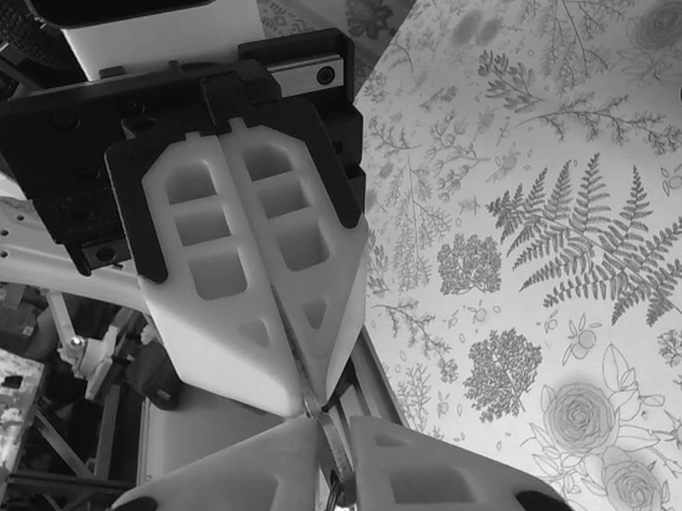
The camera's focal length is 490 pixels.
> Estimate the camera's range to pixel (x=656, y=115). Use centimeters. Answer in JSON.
{"value_cm": 29.5}
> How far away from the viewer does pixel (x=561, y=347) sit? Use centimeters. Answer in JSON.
{"value_cm": 29.5}
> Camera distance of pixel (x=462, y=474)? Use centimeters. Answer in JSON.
{"value_cm": 6.9}
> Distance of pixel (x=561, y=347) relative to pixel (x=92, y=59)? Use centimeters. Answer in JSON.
{"value_cm": 28.2}
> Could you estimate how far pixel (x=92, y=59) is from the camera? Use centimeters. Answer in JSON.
{"value_cm": 12.8}
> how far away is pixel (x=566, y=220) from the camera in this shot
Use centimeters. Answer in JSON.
{"value_cm": 32.1}
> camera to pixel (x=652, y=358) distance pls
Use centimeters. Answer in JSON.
{"value_cm": 25.2}
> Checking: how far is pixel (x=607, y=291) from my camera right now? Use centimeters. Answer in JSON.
{"value_cm": 28.3}
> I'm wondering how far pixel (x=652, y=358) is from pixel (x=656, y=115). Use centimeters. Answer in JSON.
{"value_cm": 14.8}
